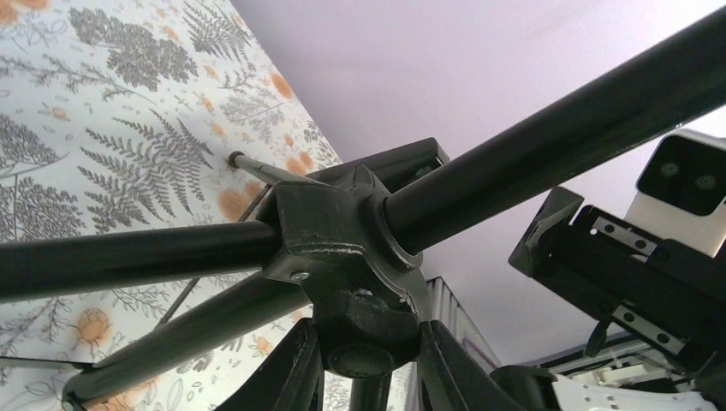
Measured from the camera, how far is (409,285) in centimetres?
10.6

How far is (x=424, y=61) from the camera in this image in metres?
0.619

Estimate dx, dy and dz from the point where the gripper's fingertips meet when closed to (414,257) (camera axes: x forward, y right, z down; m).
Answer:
(0.015, 0.013, -0.019)

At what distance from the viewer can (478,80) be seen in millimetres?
614

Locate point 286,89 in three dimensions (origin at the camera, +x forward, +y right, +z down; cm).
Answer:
(60.7, -12.8, -18.8)

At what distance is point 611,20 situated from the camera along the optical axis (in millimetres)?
545

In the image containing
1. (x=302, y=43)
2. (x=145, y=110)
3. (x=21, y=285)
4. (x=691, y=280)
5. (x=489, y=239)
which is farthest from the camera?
(x=489, y=239)

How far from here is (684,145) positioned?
0.216m

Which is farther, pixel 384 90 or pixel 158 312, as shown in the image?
pixel 384 90

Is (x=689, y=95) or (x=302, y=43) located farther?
(x=302, y=43)

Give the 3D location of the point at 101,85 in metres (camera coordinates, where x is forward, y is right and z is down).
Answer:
(0.316, -0.227, -0.103)

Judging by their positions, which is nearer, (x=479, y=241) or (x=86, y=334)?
(x=86, y=334)

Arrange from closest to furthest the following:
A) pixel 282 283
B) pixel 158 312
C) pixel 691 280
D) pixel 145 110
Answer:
1. pixel 282 283
2. pixel 691 280
3. pixel 158 312
4. pixel 145 110

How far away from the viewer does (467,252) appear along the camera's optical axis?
2.426 ft

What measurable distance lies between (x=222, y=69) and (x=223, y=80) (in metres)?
0.021

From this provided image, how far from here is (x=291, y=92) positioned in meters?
0.618

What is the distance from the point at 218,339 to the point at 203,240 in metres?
0.074

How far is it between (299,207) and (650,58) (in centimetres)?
9.0

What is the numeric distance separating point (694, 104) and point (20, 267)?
150 mm

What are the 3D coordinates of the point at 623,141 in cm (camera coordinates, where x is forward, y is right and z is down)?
(8.8, 6.2, -1.5)

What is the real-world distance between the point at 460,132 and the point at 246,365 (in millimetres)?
510

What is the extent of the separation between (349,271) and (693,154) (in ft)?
0.763

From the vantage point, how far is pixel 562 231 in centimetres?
24.6

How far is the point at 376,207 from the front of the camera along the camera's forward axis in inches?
4.17

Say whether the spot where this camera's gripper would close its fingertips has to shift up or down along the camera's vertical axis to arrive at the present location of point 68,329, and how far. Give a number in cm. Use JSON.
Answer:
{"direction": "down", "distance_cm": 3.9}

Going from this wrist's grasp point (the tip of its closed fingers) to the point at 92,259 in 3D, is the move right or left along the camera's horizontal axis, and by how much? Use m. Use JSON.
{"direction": "left", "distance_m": 0.062}

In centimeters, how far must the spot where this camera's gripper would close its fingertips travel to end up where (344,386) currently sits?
33.1
